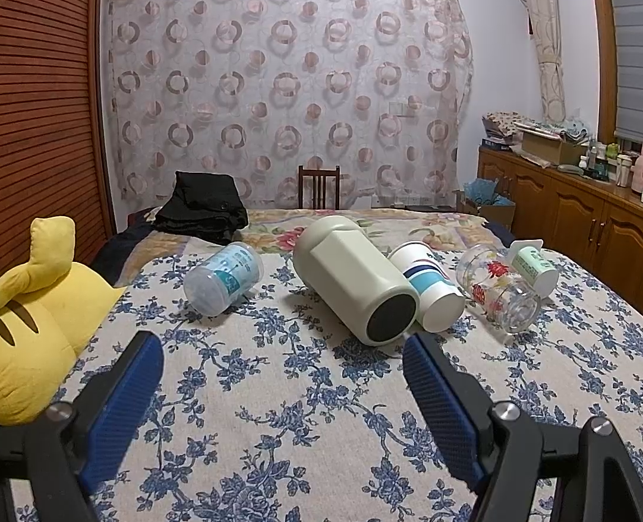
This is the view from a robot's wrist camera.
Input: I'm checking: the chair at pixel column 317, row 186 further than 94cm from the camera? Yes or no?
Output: Yes
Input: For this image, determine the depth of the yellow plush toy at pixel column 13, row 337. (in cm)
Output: 41cm
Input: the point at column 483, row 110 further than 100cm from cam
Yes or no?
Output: Yes
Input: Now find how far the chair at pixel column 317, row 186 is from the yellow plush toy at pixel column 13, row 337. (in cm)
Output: 193cm
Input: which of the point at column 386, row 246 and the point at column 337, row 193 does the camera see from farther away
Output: The point at column 337, row 193
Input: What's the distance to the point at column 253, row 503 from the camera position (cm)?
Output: 19cm
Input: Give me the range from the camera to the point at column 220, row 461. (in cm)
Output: 21cm
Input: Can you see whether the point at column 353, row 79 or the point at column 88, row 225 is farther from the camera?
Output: The point at column 353, row 79
